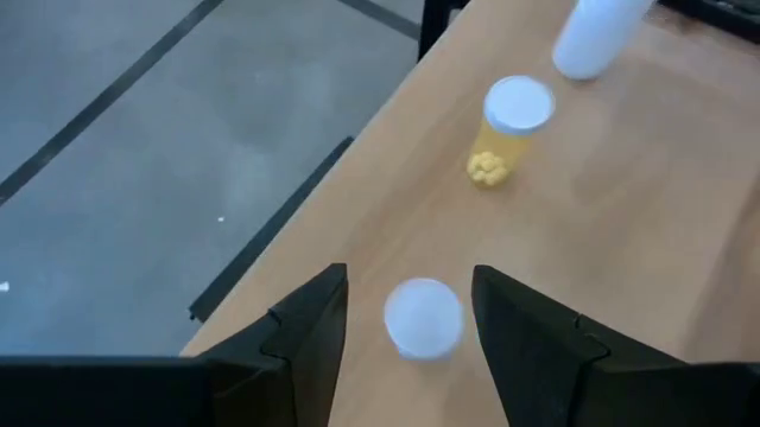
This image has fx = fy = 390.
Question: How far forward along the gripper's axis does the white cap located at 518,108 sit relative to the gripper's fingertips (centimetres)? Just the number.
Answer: 6.5

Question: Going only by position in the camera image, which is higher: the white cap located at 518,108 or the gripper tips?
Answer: The white cap located at 518,108

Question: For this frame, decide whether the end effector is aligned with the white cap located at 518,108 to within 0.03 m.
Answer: No

